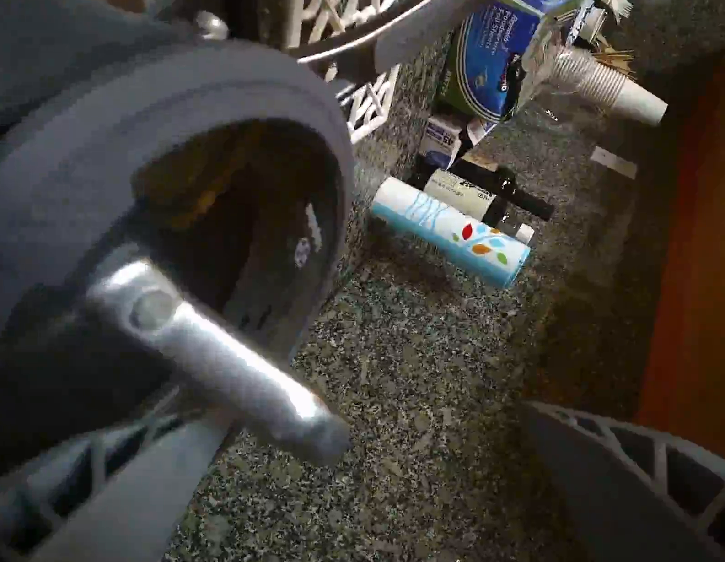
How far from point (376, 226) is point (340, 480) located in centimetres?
35.2

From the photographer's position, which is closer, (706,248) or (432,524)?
(432,524)

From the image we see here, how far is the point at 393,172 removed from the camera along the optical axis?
2.031 ft

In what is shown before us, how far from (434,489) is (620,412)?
304 mm

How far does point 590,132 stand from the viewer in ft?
3.522

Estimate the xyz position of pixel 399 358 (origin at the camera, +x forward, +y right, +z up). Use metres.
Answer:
(0.599, 0.049, -0.104)

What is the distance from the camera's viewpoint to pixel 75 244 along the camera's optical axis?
0.210 feet

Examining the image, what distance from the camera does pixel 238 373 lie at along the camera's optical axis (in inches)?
3.21

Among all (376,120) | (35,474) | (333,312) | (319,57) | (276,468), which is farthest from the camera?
(333,312)

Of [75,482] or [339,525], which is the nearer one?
[75,482]

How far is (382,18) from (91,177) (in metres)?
0.124

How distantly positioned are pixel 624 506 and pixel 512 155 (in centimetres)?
98.0

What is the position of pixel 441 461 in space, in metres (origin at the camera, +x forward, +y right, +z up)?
(0.517, 0.094, -0.216)

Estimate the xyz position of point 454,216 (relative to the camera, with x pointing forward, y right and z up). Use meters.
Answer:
(0.576, 0.120, 0.085)

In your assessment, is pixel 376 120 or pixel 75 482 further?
pixel 376 120

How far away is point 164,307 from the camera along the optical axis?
77 mm

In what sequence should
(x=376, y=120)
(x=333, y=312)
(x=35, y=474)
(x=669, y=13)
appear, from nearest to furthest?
(x=35, y=474) → (x=376, y=120) → (x=333, y=312) → (x=669, y=13)

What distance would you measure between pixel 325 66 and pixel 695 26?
4.643 ft

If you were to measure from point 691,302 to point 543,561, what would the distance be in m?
0.432

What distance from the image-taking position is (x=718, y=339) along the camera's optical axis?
0.478m

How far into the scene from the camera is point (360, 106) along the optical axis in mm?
390

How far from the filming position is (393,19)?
0.149m

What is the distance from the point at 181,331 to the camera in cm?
7.8
